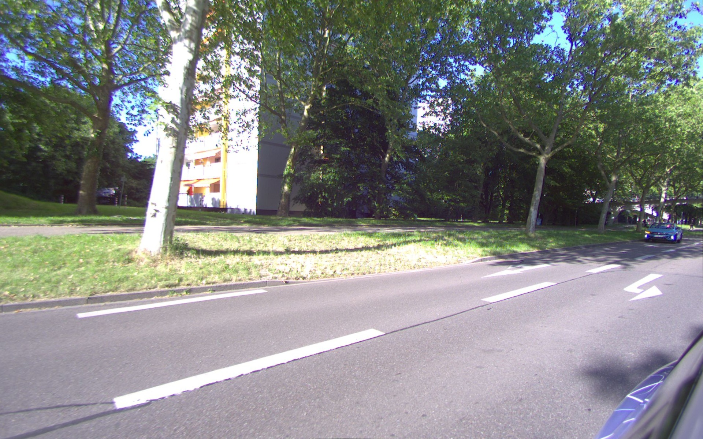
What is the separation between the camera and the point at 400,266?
33.3 feet

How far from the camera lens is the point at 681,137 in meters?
26.6

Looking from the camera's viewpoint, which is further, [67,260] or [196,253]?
[196,253]

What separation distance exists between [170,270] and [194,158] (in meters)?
34.6

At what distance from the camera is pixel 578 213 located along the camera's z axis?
5336cm

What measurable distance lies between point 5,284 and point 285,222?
12.7 m

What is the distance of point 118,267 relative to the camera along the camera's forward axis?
7166 mm

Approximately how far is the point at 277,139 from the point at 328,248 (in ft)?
74.2

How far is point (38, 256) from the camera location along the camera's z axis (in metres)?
7.24

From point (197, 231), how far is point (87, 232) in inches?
120

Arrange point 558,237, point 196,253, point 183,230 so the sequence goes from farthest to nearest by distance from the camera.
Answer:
1. point 558,237
2. point 183,230
3. point 196,253

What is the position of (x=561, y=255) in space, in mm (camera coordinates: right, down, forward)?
(8378, 1527, 14177)

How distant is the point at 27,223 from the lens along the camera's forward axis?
12015mm

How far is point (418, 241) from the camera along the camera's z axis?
13873 millimetres

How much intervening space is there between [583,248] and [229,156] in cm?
2871

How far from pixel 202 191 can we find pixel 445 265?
34173 millimetres

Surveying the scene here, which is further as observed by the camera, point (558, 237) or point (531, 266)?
point (558, 237)

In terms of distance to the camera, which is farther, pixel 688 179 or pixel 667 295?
pixel 688 179

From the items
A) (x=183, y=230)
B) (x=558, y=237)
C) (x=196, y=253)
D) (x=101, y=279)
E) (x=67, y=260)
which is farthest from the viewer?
(x=558, y=237)

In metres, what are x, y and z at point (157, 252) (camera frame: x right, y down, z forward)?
(-4.11, 0.77, 7.90)

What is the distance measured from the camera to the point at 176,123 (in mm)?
7804

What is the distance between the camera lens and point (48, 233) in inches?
390

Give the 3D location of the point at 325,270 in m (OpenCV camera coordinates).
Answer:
(-0.52, 1.31, 9.00)
